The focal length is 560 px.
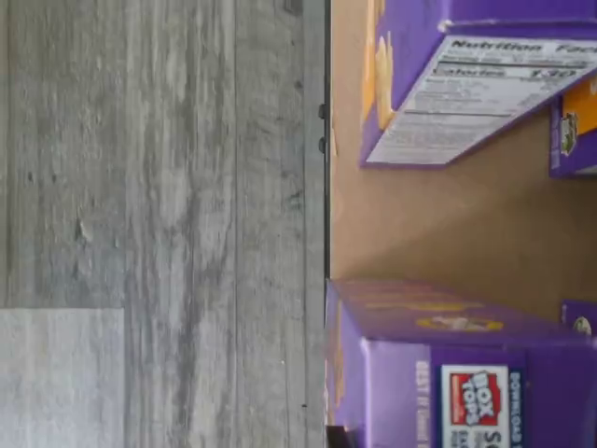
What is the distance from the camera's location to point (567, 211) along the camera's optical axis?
0.32m

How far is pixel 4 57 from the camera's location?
1.278 ft

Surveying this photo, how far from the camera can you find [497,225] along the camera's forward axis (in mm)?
316

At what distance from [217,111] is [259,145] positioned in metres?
0.04

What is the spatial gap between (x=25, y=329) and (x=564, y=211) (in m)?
0.35

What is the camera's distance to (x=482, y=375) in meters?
0.12

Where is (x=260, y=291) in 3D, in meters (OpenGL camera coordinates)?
(-0.032, -0.039, -0.386)

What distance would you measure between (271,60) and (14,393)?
0.941ft

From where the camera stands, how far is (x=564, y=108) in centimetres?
29.4

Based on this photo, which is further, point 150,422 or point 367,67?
point 150,422

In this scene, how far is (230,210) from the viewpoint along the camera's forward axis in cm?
38.7

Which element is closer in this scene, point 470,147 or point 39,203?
point 470,147

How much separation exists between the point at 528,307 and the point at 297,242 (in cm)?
15.3

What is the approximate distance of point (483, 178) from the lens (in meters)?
0.32

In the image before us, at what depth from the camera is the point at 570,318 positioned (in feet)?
0.98

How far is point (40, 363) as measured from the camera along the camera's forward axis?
1.260 ft

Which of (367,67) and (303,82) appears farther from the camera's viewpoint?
(303,82)

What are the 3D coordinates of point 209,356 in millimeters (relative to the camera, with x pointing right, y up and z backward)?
(-66, -83, -385)

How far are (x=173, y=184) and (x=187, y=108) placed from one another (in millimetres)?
53

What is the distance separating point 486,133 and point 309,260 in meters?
0.19

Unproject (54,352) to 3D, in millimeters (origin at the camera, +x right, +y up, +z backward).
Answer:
(-171, -80, -384)
